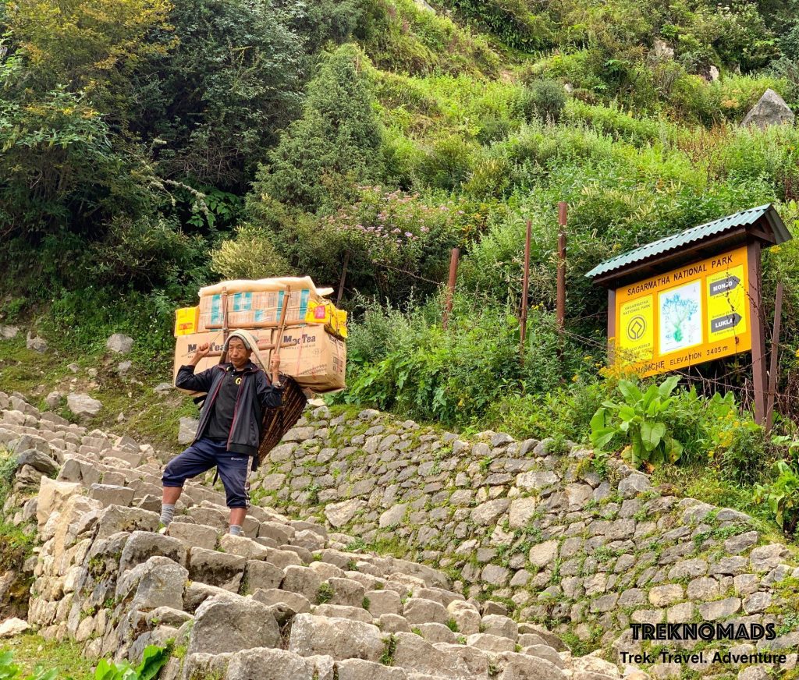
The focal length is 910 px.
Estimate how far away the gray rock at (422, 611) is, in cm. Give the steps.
Endpoints: (402, 613), (448, 613)
True size ≈ 33.9 cm
Size in pixels = 448 − 402 = 46 px
Depth = focal length × true size / size in pixels = 910 × 33.9 / 46 = 670.6 cm
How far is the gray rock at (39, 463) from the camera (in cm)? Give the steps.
Endpoints: (16, 458), (59, 468)
True size ≈ 41.9 cm
Size in pixels = √((59 − 16)² + (468 − 458)²) = 44 px
Depth = focal length × true size / size in pixels = 910 × 41.9 / 44 = 866.6 cm
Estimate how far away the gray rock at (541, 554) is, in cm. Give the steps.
Endpoints: (528, 553), (557, 553)
True size ≈ 30.0 cm
Size in pixels = 557 − 528 = 29 px
Depth = focal length × true size / size in pixels = 910 × 30.0 / 29 = 941.4 cm
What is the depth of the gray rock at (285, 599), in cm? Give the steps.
Endpoints: (253, 593), (310, 607)
True size ≈ 38.3 cm
Size in pixels = √((310 − 253)² + (607 − 593)²) = 59 px
Depth = focal length × true size / size in pixels = 910 × 38.3 / 59 = 590.7 cm
